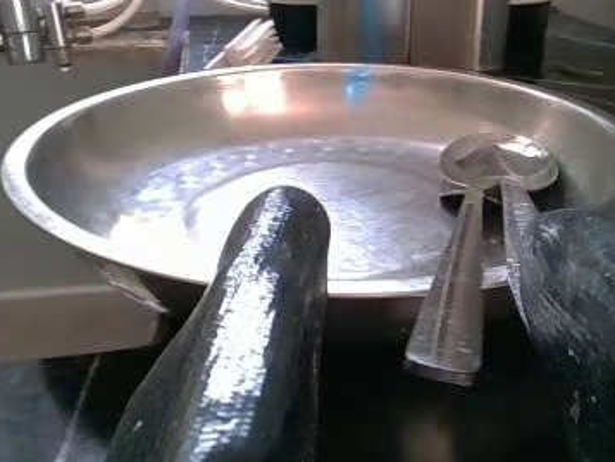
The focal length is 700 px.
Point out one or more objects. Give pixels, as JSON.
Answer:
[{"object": "steel spoon", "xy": [476, 252]}]

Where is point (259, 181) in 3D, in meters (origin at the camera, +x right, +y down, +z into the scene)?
(-0.018, -0.018, 0.253)

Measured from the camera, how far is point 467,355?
0.12m

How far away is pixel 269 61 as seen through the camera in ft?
1.36

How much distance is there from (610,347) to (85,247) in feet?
0.38

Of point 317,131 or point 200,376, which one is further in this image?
point 317,131

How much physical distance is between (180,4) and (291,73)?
0.27m

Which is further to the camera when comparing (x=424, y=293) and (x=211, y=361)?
(x=424, y=293)

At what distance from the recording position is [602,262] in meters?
0.07

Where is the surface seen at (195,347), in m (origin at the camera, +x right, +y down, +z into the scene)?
(-0.010, 0.011, 0.064)

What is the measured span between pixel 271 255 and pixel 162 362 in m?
0.02

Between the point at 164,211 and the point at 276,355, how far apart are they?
0.18 meters

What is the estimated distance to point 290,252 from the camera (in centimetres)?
8.0

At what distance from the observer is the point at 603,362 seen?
0.231ft

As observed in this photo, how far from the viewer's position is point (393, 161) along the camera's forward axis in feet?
0.88

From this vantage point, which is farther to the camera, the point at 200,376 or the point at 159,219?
the point at 159,219

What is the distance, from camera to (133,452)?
0.194 feet

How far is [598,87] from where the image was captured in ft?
1.28
